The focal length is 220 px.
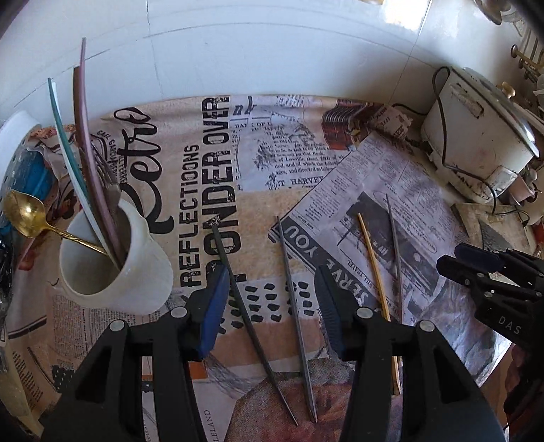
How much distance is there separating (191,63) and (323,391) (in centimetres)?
43.8

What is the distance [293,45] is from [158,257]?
13.00 inches

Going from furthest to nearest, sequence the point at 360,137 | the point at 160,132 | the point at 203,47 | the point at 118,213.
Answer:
the point at 360,137 > the point at 160,132 > the point at 203,47 > the point at 118,213

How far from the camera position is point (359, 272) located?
22.7 centimetres

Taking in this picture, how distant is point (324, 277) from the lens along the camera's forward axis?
0.348 ft

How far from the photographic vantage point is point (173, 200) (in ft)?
0.829

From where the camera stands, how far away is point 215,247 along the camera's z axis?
0.755 feet

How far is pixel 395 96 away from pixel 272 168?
318mm

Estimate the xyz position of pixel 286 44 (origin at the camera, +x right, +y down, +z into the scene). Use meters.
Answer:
(0.022, -0.260, 0.243)

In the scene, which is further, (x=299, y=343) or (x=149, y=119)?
(x=149, y=119)

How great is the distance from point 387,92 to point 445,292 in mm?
375

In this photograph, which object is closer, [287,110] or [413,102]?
[287,110]

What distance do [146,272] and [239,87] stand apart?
0.974 feet

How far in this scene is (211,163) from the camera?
0.287 metres

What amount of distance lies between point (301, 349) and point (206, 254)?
0.139 metres

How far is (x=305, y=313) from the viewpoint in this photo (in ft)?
0.669

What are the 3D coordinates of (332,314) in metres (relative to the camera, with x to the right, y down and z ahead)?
(0.026, 0.041, 0.087)

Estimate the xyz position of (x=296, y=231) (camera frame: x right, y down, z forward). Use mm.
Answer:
(28, 12, 248)

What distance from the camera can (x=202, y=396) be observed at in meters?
0.150

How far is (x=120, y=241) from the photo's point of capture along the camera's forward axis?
145mm

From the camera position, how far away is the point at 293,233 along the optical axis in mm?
246

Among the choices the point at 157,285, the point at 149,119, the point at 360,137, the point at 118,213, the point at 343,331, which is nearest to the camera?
the point at 343,331

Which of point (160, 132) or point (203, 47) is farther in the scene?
point (160, 132)
